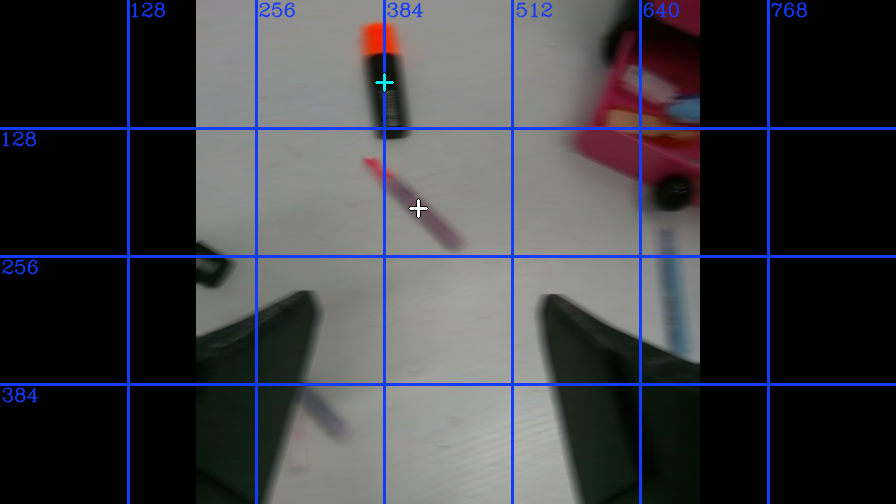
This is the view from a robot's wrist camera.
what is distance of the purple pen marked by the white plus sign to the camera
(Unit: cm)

Depth: 32.6 cm.

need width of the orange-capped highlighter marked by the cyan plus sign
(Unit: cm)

About 2.7 cm across.

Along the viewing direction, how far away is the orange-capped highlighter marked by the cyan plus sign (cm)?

It's roughly 34.3 cm from the lens.

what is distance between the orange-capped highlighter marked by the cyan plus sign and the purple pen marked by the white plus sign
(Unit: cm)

They're about 11.2 cm apart.

